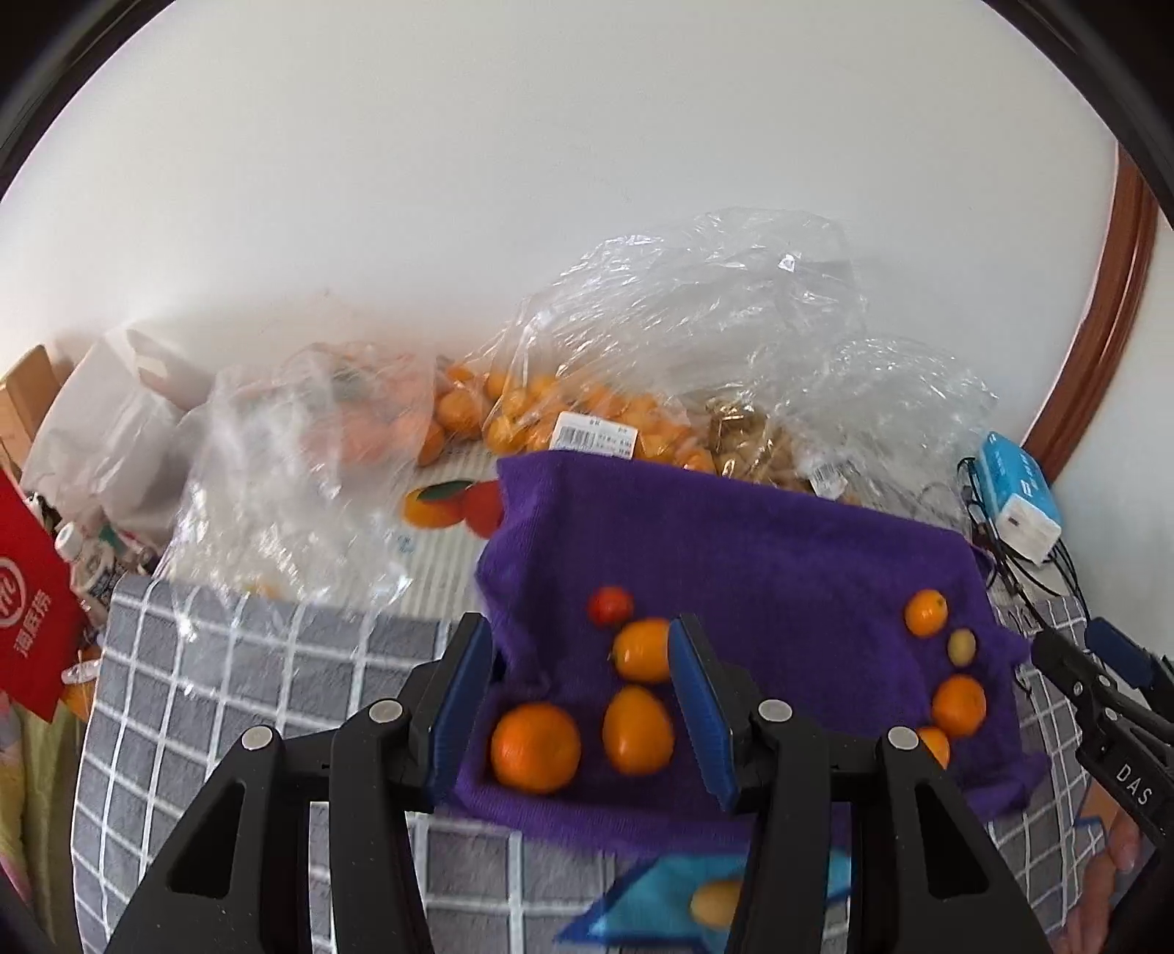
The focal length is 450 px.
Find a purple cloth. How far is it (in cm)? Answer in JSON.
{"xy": [800, 588], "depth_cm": 26.1}
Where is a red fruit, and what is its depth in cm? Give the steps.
Position in the image: (609, 607)
Edge pixels: (588, 606), (633, 606)
Size in the image = 633 - 588 = 45 px
Real size ≈ 2.3 cm
Distance from the camera = focal length · real size / size in the image = 450 · 2.3 / 45 = 23.0 cm
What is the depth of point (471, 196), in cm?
27.5
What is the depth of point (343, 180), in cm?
25.3
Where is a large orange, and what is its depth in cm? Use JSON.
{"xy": [536, 746], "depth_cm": 16.1}
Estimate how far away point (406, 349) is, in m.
0.360
